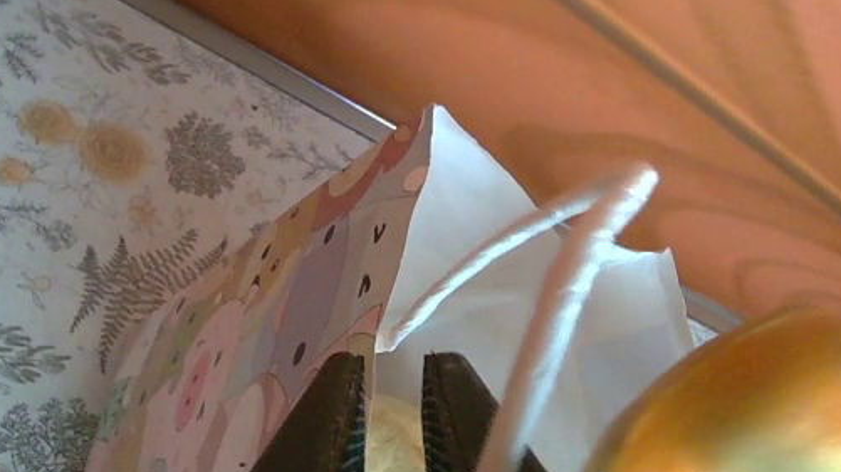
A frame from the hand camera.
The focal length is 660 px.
Input: Relative to my fingertips, how far to the side is the paper bag at <212, 372>?
Output: Left 0.060m.
Input: Report the distance the paper bag at <212, 372> lies ahead of the fingertips along the gripper's heading.
Output: 0.092m.
